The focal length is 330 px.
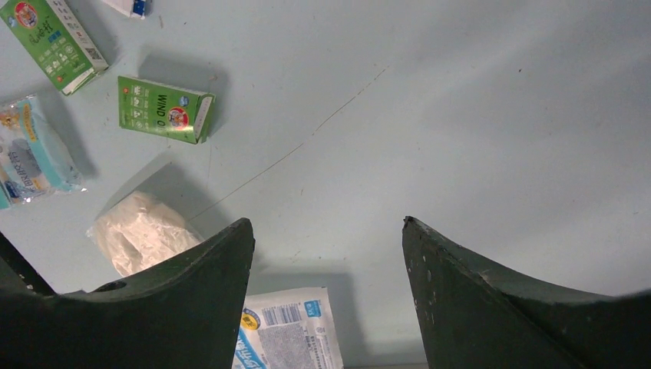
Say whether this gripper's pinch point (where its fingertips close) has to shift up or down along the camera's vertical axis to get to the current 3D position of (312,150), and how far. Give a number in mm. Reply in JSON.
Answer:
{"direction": "up", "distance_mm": 42}

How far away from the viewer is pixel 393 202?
0.237 m

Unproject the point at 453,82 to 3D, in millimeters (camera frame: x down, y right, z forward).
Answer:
(-65, 78, 206)

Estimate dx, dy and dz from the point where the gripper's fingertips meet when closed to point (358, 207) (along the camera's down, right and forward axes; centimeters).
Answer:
(-0.1, 2.3, 9.2)

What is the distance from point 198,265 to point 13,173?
27.1 centimetres

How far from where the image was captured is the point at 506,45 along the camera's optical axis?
19.5 cm

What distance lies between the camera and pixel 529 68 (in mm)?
198

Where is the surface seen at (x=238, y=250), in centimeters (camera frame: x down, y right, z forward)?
(2.4, -3.3, 12.3)

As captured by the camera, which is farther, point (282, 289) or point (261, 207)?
point (282, 289)

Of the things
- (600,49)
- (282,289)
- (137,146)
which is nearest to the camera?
(600,49)

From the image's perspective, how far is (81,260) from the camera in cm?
29.2

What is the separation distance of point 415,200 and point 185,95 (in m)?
0.170

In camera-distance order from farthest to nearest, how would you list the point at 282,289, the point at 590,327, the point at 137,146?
1. the point at 282,289
2. the point at 137,146
3. the point at 590,327

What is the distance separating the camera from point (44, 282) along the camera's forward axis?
308mm

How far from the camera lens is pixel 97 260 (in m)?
0.290

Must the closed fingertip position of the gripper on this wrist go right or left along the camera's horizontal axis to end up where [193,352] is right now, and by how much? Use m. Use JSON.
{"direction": "left", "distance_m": 0.034}

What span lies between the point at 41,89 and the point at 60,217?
107mm

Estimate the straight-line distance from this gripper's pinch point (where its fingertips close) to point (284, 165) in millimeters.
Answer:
99

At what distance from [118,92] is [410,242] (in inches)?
8.26

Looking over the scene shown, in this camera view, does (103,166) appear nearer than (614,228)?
No

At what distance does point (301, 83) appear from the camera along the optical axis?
0.218 m

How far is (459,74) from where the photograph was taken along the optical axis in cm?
20.4

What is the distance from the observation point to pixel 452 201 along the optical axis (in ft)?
0.756

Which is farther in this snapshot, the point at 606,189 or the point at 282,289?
the point at 282,289

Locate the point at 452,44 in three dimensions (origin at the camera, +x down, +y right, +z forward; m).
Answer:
(-0.086, 0.075, 0.199)

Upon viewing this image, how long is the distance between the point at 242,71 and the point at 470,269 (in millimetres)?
191

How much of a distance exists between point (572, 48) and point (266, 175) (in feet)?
0.683
